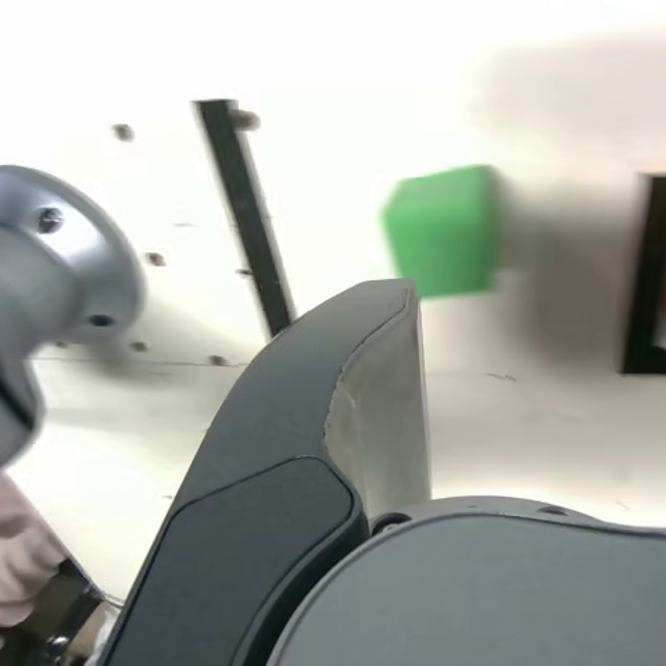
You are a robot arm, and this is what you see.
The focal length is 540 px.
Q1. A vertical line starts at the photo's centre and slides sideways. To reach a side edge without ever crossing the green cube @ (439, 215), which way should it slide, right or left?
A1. left

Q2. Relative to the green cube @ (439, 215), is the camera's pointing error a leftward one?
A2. yes

